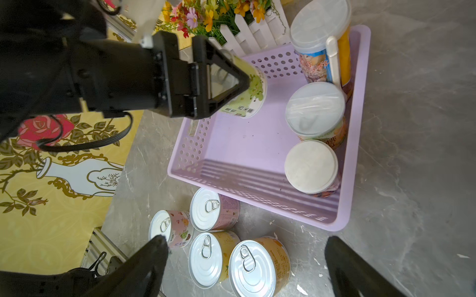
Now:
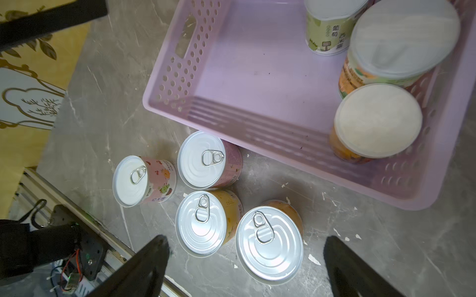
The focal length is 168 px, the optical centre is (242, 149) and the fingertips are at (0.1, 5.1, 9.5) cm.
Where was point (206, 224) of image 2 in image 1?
[209, 259]
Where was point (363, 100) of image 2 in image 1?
[298, 153]
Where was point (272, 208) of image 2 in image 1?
[253, 241]
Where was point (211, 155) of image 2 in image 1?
[211, 203]
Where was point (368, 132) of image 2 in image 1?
[303, 175]
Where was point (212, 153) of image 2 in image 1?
[211, 202]
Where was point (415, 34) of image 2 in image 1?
[319, 108]
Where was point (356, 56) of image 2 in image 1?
[289, 125]
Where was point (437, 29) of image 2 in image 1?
[329, 103]
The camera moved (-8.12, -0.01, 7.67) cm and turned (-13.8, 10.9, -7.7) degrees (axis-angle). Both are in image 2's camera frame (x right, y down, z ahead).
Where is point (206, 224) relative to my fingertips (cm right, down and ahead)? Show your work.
Match in image 1: (209, 259)
Lens distortion: small
Without the rotation = (209, 259) rotated by (13.8, -10.9, 7.7) degrees = (169, 206)
Parallax in x = 169 - 206 = -37 px
Pixels from centre = 169 - 242 = -73 px
Depth = (focal length * move right - pixels from centre * move ahead) / parallax = (168 * (-8.12) - (-73) * 7.67) / (-37) = (-1364.16 - (-559.91)) / (-37) = -804.25 / (-37) = 21.7 cm
Right of the camera ~ -4.7 cm
Down from the camera ~ 9.1 cm
From the fingertips = (right, down, depth) - fingertips = (-4.7, 9.1, 21.7) - (0.1, 5.1, 9.5) = (-4.8, 4.0, 12.2) cm
Between the fingers? no
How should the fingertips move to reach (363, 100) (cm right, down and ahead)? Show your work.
Match in image 1: (298, 153)
Lens distortion: small
Without the rotation = (298, 153) rotated by (13.8, -10.9, 7.7) degrees = (267, 118)
Parallax in x = 267 - 363 = -96 px
Pixels from centre = 267 - 242 = 25 px
Depth = (focal length * move right - pixels from centre * move ahead) / parallax = (168 * (-8.12) - 25 * 7.67) / (-96) = (-1364.16 - 191.75) / (-96) = -1555.91 / (-96) = 16.2 cm
Right of the camera ~ 11.6 cm
Down from the camera ~ -4.3 cm
From the fingertips = (right, down, depth) - fingertips = (11.6, -4.3, 16.2) - (0.1, 5.1, 9.5) = (11.5, -9.4, 6.7) cm
Between the fingers? no
